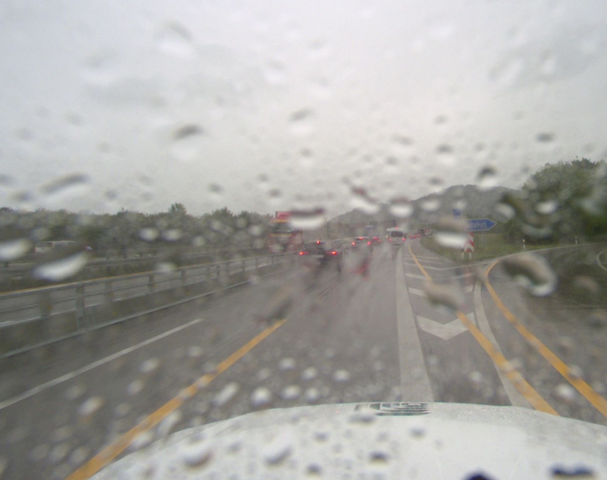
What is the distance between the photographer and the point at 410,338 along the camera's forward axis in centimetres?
643

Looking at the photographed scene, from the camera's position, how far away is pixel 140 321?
9565 mm

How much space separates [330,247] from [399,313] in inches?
376

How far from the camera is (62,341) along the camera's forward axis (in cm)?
771

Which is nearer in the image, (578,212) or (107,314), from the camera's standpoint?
(107,314)

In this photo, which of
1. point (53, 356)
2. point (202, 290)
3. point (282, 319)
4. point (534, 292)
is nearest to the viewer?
point (53, 356)

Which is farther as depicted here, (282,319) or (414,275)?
(414,275)

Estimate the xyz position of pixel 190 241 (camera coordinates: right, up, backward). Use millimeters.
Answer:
(-2430, -15, -10866)

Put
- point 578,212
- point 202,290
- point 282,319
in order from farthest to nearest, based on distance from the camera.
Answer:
point 578,212, point 202,290, point 282,319

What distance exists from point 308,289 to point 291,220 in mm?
23982

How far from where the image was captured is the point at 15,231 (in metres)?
55.5

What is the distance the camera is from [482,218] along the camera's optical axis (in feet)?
114

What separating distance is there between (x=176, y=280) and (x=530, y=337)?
8722 millimetres

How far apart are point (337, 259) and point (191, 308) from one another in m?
7.26

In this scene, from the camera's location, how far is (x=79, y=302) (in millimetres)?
7939

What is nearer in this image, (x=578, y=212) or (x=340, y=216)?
(x=340, y=216)

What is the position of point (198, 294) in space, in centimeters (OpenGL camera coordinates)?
(-256, -137, -1234)

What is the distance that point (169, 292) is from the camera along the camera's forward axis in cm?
1119

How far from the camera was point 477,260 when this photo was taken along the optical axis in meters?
26.8

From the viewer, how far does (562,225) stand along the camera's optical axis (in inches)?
2093

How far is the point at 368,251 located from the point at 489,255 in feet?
44.0

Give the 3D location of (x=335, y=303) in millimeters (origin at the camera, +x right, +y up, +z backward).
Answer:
(1401, -2492, -17958)

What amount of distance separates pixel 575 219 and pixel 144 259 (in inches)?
2429
